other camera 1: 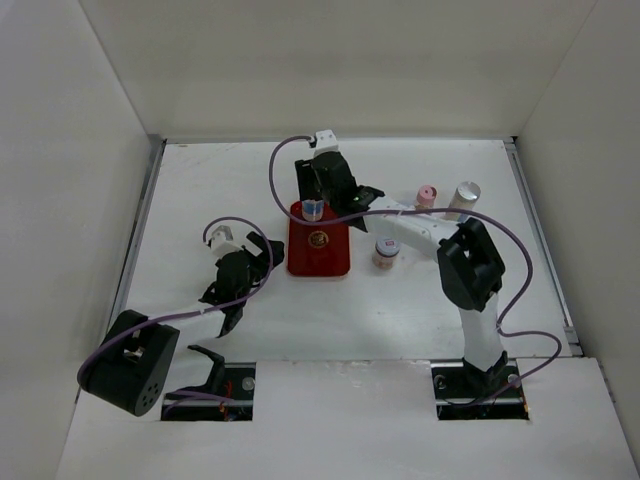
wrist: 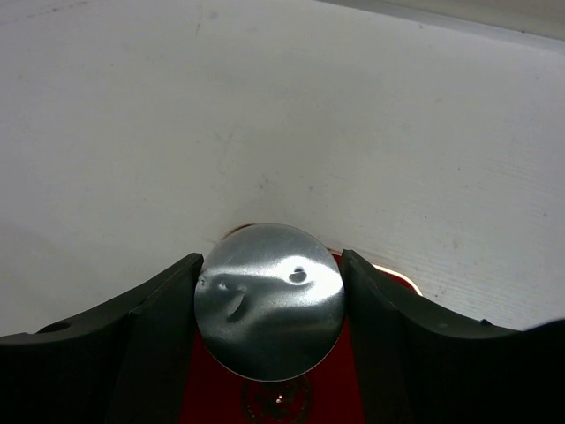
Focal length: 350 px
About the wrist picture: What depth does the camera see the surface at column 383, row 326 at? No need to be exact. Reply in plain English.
About 0.09 metres.

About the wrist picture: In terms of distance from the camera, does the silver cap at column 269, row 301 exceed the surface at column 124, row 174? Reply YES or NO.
NO.

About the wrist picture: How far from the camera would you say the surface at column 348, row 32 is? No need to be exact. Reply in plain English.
Close to 0.35 metres.

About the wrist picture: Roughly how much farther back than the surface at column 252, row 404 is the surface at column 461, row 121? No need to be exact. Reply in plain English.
Around 0.05 metres deeper.

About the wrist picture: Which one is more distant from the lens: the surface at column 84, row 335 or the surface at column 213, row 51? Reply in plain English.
The surface at column 213, row 51 is further away.

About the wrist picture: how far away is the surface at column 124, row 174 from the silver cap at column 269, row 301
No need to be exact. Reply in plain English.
roughly 0.27 metres

